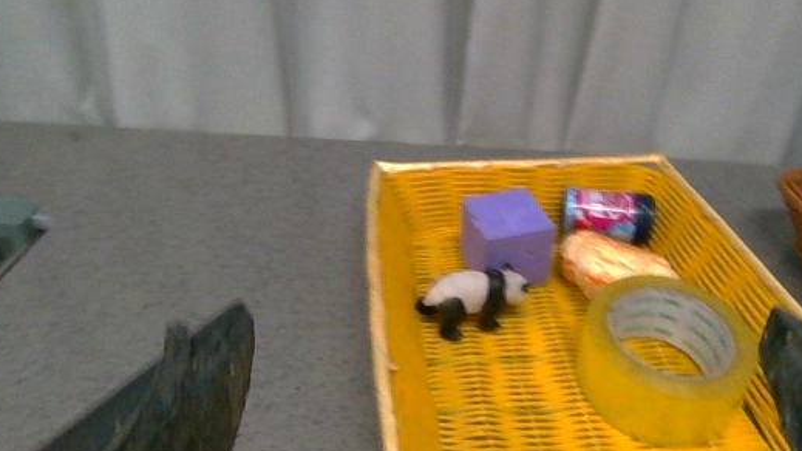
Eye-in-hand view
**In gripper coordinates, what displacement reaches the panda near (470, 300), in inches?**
You'd move 0.3 inches to the right, 8.8 inches down and 10.8 inches forward.

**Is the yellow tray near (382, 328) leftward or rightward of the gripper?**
Left, I think.

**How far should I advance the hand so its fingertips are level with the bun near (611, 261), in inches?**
The bun near (611, 261) is 12.0 inches ahead.

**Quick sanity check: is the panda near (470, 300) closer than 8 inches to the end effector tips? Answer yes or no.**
no

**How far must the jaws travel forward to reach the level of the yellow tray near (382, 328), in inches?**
About 8.2 inches, forward only.

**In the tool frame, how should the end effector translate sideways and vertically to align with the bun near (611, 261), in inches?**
To line the gripper up with the bun near (611, 261) in its own frame, it should move 4.6 inches to the right and 8.3 inches down.

